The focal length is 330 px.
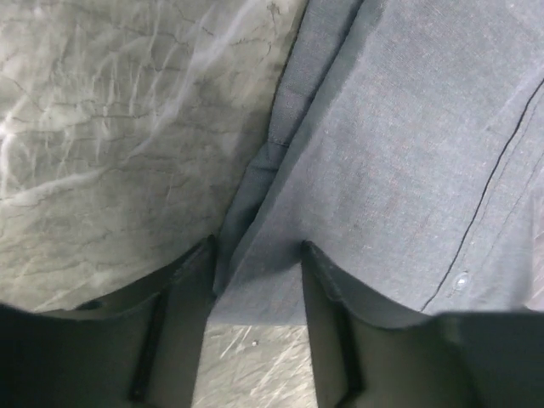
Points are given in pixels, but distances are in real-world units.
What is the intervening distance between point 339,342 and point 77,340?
4.8 centimetres

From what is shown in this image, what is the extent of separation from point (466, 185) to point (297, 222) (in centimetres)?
10.4

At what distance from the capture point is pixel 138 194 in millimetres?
123

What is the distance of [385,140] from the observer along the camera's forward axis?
0.143 m

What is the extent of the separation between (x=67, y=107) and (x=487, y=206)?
216mm

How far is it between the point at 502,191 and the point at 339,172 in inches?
5.02

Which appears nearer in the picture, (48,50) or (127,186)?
(48,50)

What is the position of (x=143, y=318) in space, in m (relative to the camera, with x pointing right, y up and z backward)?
(-0.026, -0.023, -0.068)

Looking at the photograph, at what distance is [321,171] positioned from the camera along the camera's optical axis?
5.29 inches

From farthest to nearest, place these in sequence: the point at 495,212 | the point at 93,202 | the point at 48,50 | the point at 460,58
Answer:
the point at 495,212 > the point at 460,58 > the point at 93,202 > the point at 48,50

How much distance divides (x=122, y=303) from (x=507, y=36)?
18.2 cm

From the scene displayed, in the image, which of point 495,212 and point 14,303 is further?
point 495,212

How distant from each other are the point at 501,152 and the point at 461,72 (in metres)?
0.065

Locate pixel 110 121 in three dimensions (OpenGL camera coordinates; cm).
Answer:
(-5.2, 2.7, -10.7)

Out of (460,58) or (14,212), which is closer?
(14,212)

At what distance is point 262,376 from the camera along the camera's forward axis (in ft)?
0.776

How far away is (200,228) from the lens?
0.475 feet

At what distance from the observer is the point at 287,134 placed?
134 mm

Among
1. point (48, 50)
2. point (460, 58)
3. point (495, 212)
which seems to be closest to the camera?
point (48, 50)

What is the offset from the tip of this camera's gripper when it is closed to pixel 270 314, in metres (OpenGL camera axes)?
(0.006, -0.035, -0.013)

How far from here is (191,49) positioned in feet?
0.352

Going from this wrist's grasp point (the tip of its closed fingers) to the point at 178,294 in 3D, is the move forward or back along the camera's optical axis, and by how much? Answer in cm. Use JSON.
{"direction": "back", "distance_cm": 5.7}

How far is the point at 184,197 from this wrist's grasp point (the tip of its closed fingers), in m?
0.039

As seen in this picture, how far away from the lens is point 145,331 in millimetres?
70

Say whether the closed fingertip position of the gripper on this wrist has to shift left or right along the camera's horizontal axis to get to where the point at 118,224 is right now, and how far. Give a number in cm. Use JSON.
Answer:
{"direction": "left", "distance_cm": 5.2}

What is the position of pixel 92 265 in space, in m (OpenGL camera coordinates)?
(-0.070, -0.023, -0.129)

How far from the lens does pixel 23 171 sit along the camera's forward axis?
0.102 m
